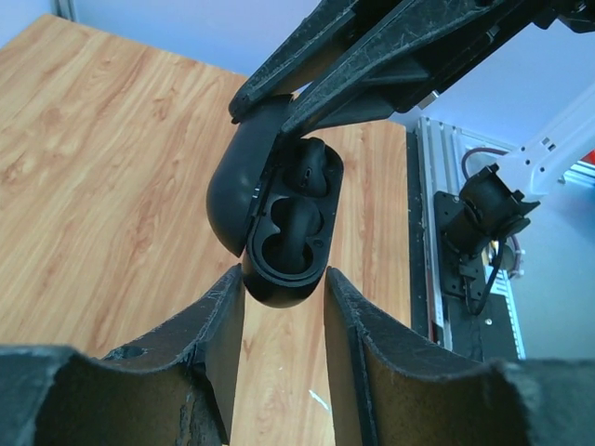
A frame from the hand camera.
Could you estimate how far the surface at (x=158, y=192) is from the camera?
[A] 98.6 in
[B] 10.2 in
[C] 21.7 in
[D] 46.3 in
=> C
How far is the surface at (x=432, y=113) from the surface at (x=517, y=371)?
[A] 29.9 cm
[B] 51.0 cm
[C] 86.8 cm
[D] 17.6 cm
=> C
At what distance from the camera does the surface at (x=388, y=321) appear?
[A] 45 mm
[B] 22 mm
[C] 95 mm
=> C
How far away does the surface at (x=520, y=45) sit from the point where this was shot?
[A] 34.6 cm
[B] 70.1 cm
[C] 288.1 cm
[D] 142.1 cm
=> B
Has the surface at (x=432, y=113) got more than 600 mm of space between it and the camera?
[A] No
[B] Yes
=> B
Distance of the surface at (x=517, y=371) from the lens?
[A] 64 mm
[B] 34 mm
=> B
